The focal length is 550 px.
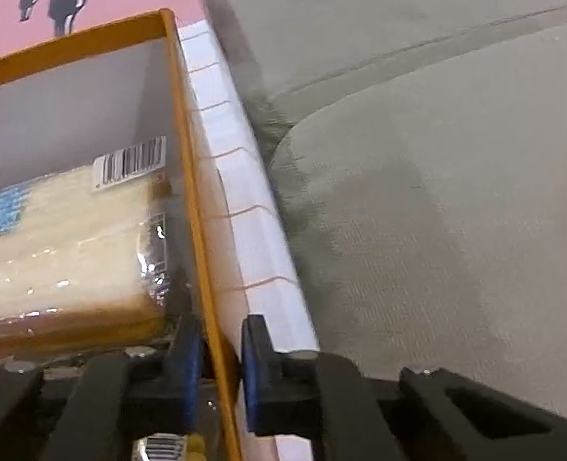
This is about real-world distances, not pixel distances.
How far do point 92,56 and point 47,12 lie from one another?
0.313m

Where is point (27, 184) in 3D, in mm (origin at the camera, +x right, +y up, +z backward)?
(-120, 21, -239)

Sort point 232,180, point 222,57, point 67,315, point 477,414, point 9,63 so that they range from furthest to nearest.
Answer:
point 222,57, point 232,180, point 9,63, point 67,315, point 477,414

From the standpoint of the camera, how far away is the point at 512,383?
212 mm

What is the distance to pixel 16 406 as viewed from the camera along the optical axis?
7.3 centimetres

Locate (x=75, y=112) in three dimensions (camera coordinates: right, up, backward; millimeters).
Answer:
(-96, 54, -240)

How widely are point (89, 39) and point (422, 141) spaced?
188 mm

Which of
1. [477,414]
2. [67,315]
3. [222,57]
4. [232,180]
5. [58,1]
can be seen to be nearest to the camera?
[477,414]

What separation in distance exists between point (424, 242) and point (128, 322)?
0.150m

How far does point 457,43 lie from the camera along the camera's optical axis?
0.361 metres

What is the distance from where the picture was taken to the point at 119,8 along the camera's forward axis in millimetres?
455

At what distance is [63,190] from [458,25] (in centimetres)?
30.0

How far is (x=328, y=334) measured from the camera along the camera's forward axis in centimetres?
24.4

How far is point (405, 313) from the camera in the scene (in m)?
0.243

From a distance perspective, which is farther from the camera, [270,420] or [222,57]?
[222,57]

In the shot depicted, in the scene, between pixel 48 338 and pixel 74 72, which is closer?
pixel 48 338

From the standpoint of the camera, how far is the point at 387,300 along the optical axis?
9.78 inches

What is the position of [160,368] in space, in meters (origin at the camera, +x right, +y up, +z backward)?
(-0.022, -0.026, -0.099)

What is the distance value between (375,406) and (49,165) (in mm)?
212

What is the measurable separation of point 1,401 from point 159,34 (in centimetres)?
19.4

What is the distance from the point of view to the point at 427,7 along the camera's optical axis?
390 mm

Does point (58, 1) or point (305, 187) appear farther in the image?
point (58, 1)

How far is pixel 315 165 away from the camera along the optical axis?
30.7cm
